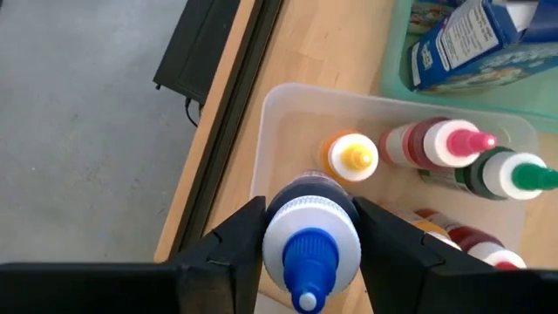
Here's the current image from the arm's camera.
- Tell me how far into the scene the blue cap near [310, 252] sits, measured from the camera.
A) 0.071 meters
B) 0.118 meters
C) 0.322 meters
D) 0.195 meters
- A
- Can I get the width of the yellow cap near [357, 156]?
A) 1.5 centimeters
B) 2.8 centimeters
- A
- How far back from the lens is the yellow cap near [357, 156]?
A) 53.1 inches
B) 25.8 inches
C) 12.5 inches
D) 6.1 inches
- D
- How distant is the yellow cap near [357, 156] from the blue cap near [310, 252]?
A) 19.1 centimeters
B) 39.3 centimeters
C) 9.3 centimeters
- C
